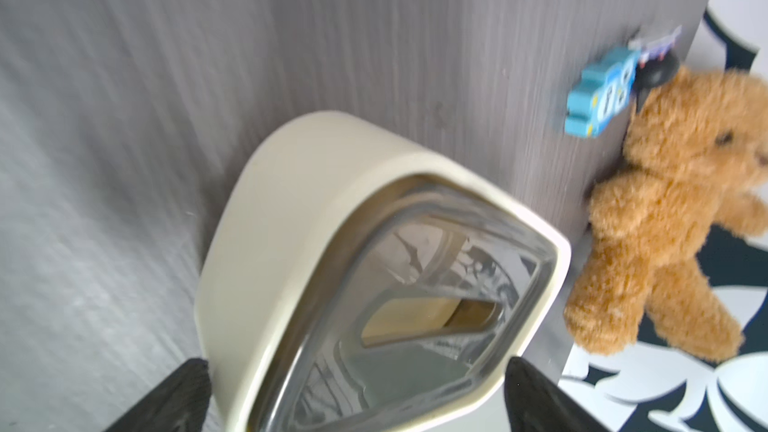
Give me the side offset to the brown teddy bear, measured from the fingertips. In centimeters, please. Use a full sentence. The left/right gap between the gripper fingers and the brown teddy bear measures 34.3 cm to the right.
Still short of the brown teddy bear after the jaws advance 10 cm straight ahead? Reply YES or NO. YES
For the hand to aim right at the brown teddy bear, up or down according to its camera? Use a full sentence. Aiming the end effector at the brown teddy bear requires, in the camera image, a move up.
